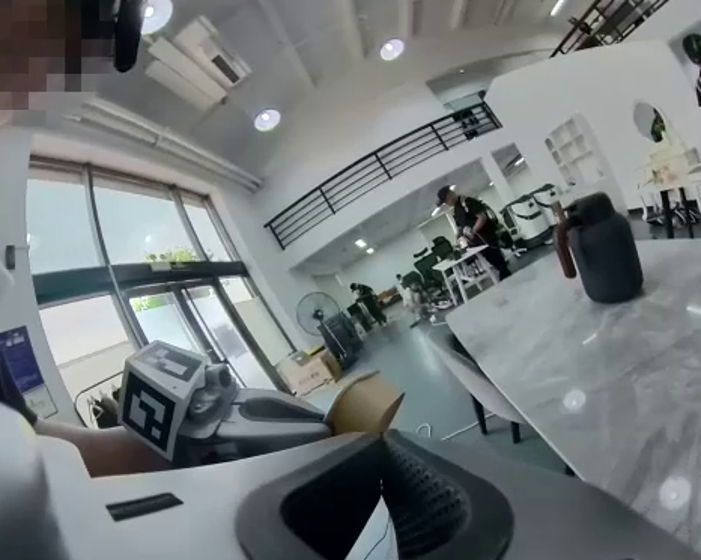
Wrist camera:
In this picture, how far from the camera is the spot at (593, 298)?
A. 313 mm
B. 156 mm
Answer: A
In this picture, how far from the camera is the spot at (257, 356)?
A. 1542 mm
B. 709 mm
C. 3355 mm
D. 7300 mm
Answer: C
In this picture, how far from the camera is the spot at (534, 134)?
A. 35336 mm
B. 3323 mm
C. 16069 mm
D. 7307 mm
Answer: B
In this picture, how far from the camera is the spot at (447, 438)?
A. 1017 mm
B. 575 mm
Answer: A
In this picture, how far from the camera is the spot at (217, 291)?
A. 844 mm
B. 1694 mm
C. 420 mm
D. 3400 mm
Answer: D
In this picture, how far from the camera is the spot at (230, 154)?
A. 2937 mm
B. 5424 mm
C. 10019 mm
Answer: B
